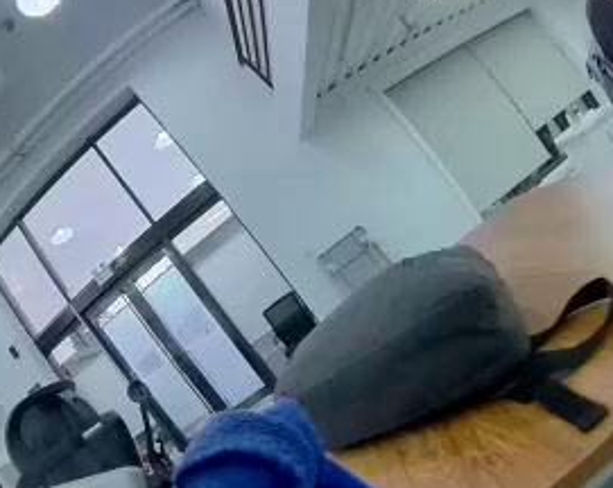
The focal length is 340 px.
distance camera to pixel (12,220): 4.33 metres
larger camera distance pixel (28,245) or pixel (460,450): Pixel (28,245)
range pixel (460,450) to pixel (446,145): 4.80 metres
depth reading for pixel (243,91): 4.48 metres
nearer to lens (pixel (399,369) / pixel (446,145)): Pixel (399,369)
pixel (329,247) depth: 4.21 metres
